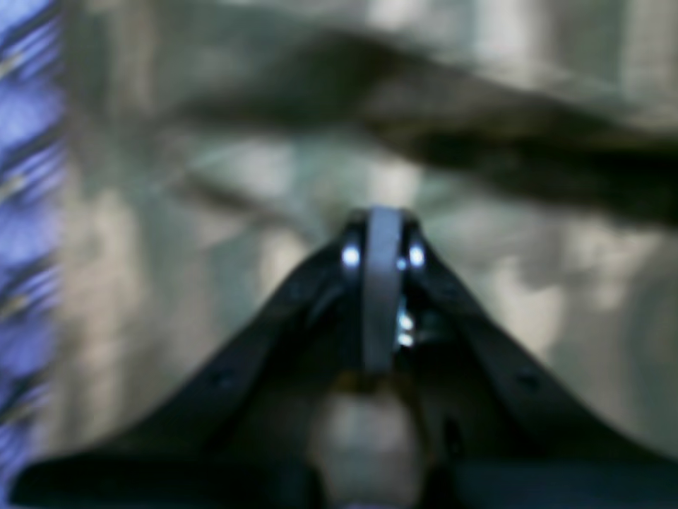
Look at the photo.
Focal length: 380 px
Q: how far away is the point at <39, 392> from the camera in this shot
Measure in metres.
A: 0.137 m
Q: Which is farther out, the point at <397, 174> or the point at <19, 408>?
A: the point at <19, 408>
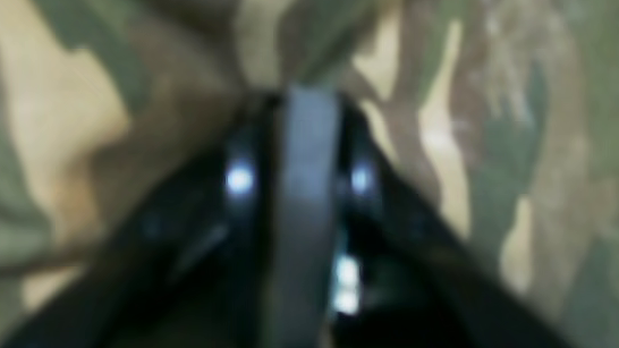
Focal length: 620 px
Q: how far away is the point at <135, 293> from the camera in this shot
Measure in metres.
A: 0.075 m
Q: Which is farther out, the point at <366, 67> or the point at <413, 248>?
A: the point at <366, 67>
